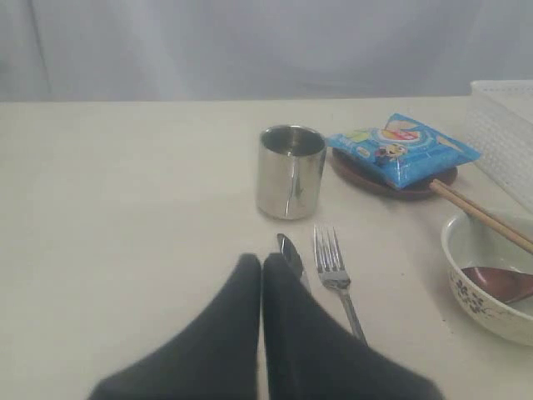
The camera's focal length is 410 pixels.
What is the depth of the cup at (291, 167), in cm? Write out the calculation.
Real size ≈ 9.9 cm
Edge pixels: (288, 219), (294, 125)
Apparent size = sqrt((294 - 288)^2 + (219 - 125)^2) = 94 px
Distance = focal length * real size / apparent size = 410 * 9.9 / 94 = 43.2 cm
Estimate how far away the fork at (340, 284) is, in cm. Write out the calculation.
Real size ≈ 2.1 cm
Edge pixels: (328, 288), (350, 281)
Apparent size = sqrt((350 - 328)^2 + (288 - 281)^2) = 23 px
Distance = focal length * real size / apparent size = 410 * 2.1 / 23 = 37.4 cm
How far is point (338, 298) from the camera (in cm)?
34.9
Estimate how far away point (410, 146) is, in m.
0.47
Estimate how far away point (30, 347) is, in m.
0.30
